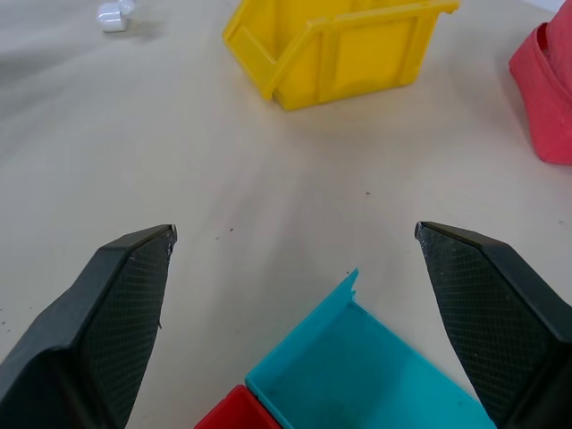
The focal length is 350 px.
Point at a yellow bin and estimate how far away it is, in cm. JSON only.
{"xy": [308, 53], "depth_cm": 26.3}
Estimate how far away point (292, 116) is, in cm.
29.7
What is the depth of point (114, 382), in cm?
6.4
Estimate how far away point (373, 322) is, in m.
0.17
